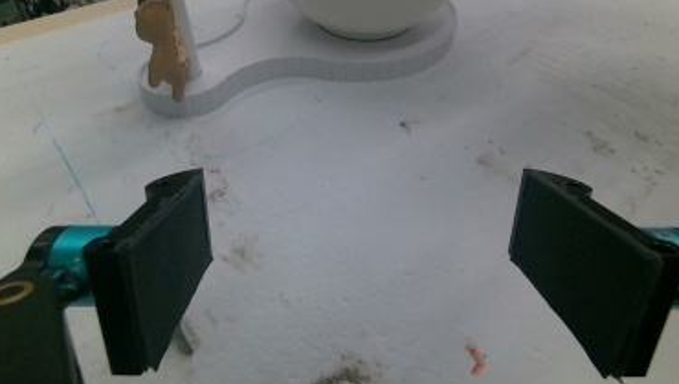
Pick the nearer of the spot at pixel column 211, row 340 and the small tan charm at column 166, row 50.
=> the spot at pixel column 211, row 340
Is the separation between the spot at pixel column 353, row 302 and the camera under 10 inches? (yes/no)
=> yes
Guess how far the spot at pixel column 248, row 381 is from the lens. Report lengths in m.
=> 0.146 metres
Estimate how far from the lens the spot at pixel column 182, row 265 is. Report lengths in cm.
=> 8.9 centimetres
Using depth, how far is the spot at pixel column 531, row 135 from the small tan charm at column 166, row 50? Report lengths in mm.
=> 215 millimetres
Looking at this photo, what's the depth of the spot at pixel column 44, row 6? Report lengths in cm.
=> 146.7 centimetres
